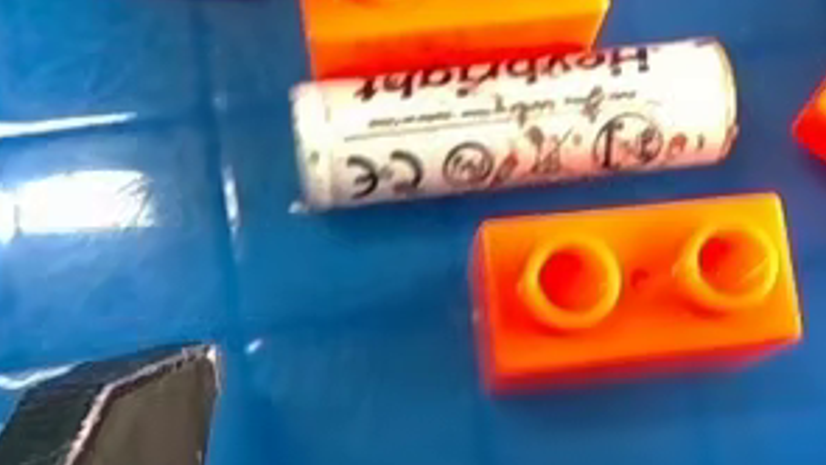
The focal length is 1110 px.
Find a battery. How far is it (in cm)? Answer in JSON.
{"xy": [642, 107], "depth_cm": 11.8}
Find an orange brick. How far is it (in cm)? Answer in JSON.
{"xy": [611, 292], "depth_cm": 10.7}
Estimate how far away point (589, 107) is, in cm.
11.7
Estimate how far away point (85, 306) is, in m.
0.12
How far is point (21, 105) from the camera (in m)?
0.12
